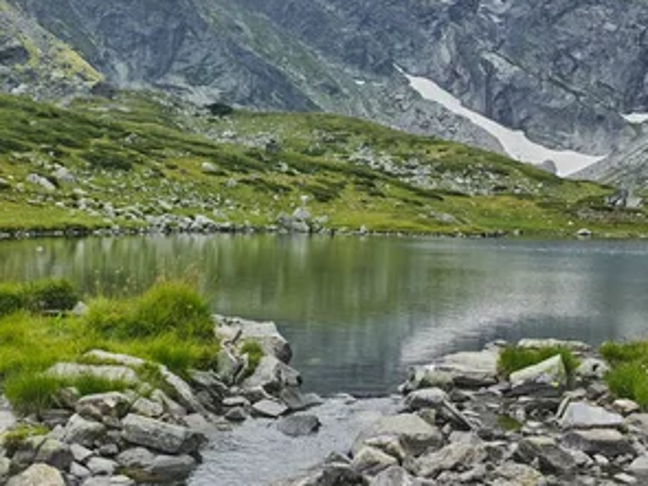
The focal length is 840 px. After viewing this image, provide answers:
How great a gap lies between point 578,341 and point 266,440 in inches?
886

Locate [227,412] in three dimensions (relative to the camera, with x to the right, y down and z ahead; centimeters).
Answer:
(-285, 490, 2466)

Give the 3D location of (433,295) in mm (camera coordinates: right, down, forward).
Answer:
(7272, 3476, 57816)

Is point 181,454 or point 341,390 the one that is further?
point 341,390

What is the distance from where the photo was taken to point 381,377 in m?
32.2

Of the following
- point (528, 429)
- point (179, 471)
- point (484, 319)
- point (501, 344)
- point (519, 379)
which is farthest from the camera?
point (484, 319)

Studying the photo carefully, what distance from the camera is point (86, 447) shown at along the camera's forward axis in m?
19.2

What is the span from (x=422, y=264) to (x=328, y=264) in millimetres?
10105

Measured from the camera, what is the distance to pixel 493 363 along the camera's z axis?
3154cm

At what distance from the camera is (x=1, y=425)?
19312 millimetres

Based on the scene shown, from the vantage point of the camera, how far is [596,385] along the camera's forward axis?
2944 cm

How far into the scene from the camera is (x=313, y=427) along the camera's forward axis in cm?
2352

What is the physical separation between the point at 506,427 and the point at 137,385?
10.3 m

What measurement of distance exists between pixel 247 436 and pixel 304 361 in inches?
456

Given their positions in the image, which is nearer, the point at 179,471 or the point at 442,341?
the point at 179,471

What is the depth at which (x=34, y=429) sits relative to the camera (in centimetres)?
1910

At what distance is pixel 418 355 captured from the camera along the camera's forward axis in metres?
36.9

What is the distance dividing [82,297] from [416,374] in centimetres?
1535

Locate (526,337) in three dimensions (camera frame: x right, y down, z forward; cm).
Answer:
(989, 460, 4317)

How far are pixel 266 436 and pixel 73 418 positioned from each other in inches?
211

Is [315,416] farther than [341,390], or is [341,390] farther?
[341,390]

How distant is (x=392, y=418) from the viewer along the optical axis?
2244 centimetres

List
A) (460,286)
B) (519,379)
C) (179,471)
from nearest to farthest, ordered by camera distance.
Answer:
(179,471) < (519,379) < (460,286)
